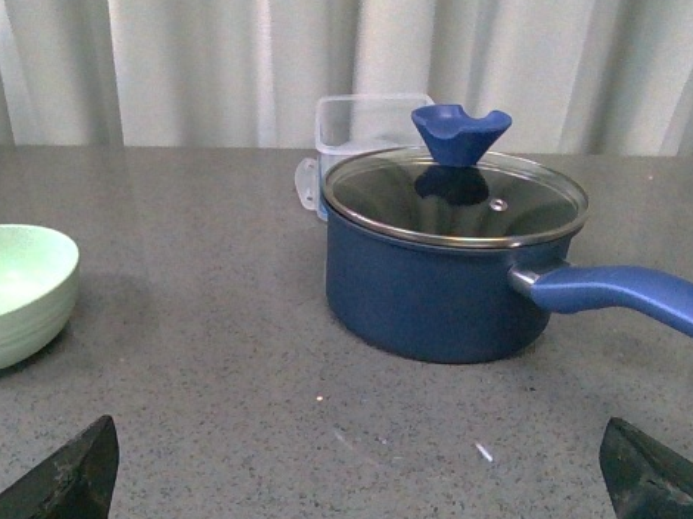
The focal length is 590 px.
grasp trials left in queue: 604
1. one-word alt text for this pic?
Cookware
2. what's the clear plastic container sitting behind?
the blue saucepan
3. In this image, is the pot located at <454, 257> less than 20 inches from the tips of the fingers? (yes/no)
Yes
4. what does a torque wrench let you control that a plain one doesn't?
It lets you tighten a fastener to a set torque.
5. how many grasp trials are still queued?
There are 604 grasp trials left in the queue.
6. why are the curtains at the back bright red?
They aren't red, the curtains are white.
